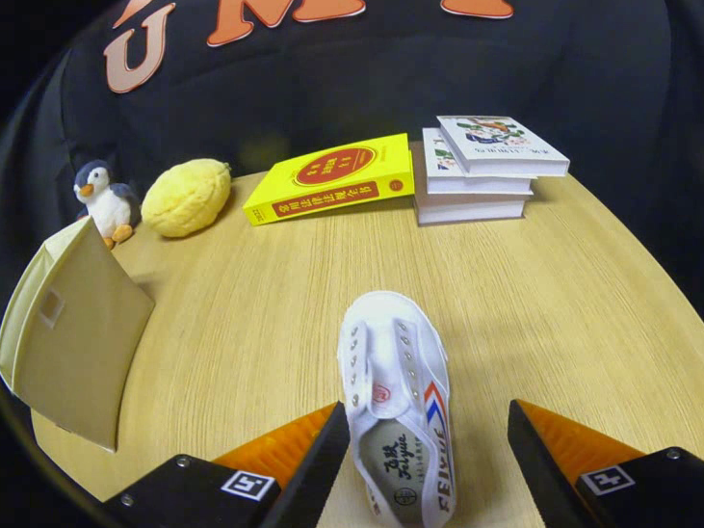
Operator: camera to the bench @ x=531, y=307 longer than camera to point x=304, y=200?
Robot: no
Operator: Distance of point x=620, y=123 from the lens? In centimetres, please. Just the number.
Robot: 48.9
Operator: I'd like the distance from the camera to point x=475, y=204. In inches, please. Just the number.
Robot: 16.1
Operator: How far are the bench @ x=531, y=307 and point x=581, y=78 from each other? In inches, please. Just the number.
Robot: 26.2
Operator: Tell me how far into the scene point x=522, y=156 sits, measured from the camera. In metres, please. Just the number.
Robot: 0.364
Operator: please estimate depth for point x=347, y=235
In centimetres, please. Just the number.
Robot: 44.1
